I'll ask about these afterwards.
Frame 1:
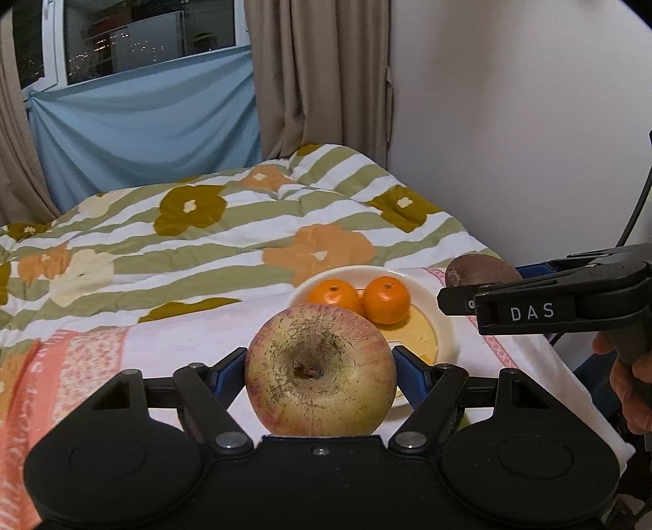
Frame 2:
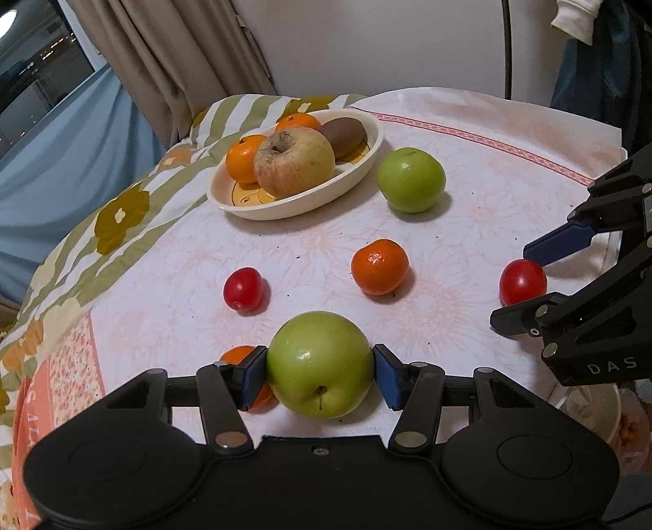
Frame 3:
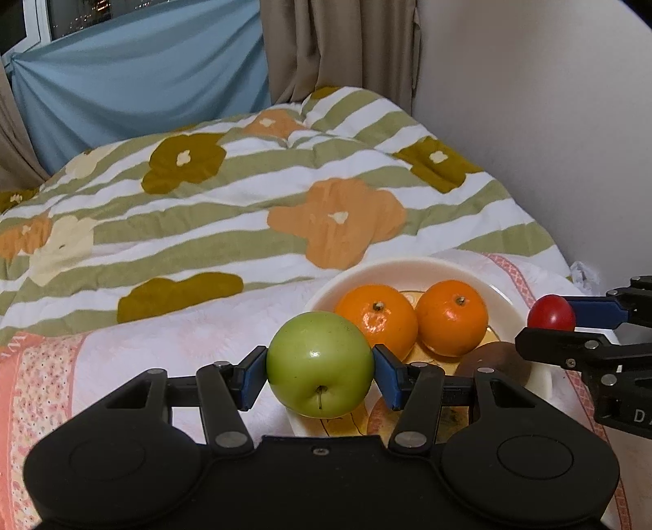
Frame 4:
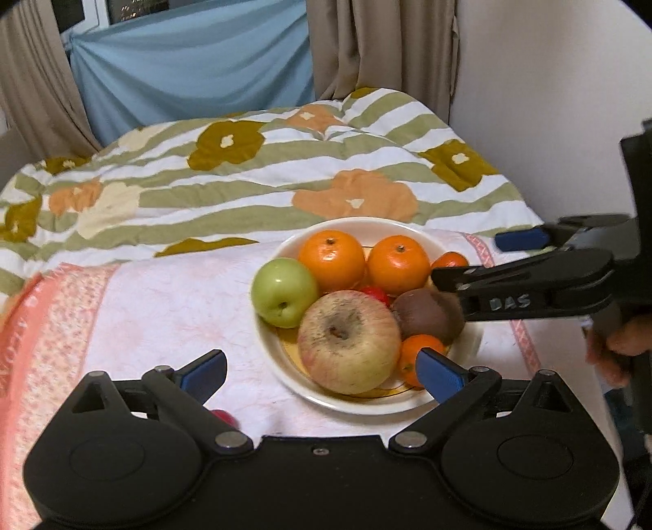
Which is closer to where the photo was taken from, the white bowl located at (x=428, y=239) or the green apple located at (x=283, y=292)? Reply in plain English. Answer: Comparing how far the white bowl located at (x=428, y=239) and the green apple located at (x=283, y=292) are from the camera, the nearer is the green apple.
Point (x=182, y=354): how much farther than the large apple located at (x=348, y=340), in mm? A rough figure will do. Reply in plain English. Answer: In this image, point (x=182, y=354) is behind the large apple located at (x=348, y=340) by roughly 66mm.
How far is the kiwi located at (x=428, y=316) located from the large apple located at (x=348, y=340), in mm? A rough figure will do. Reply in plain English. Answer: The kiwi located at (x=428, y=316) and the large apple located at (x=348, y=340) sit about 76mm from each other.
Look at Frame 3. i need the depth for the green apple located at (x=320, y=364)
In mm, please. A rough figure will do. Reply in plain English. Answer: The green apple located at (x=320, y=364) has a depth from the camera of 122mm.
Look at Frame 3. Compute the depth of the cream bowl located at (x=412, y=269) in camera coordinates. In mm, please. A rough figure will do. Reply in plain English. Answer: Judging by eye, the cream bowl located at (x=412, y=269) is 250mm from the camera.
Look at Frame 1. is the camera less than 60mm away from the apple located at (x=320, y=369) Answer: nope
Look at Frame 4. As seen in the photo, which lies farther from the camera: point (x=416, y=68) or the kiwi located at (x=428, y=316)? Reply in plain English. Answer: Comparing how far point (x=416, y=68) and the kiwi located at (x=428, y=316) are from the camera, the farther is point (x=416, y=68).
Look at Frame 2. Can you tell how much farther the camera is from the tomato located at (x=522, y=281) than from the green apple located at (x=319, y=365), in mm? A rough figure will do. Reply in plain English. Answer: The tomato located at (x=522, y=281) is more remote from the camera than the green apple located at (x=319, y=365) by 22mm.
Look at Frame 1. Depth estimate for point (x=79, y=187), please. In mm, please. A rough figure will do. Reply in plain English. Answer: The camera sees point (x=79, y=187) at a depth of 1106mm.
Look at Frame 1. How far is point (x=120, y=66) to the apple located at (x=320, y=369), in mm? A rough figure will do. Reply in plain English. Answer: distance from point (x=120, y=66) to the apple located at (x=320, y=369) is roughly 1583mm
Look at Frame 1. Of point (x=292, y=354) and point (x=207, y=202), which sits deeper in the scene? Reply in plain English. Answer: Of point (x=292, y=354) and point (x=207, y=202), the more remote from the camera is point (x=207, y=202).
